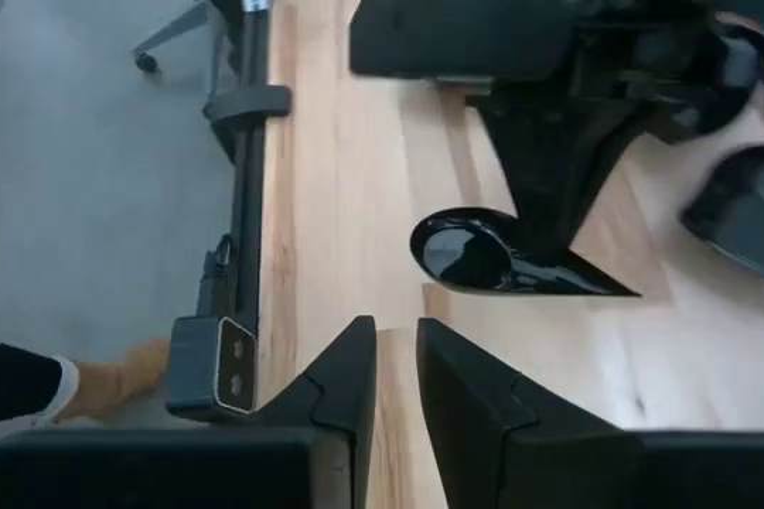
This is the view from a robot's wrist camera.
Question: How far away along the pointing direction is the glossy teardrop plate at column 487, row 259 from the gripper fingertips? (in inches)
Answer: That'd be 4.4 inches.

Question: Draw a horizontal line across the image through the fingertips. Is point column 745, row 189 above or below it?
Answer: Point column 745, row 189 appears above the fingertips in the image.

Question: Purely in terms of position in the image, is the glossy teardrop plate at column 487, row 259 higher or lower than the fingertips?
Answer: The glossy teardrop plate at column 487, row 259 is higher in the image.

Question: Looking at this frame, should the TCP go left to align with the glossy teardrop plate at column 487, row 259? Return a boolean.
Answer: false

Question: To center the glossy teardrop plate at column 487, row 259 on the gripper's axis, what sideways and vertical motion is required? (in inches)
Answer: It's 2.2 inches right and 0.9 inches down.

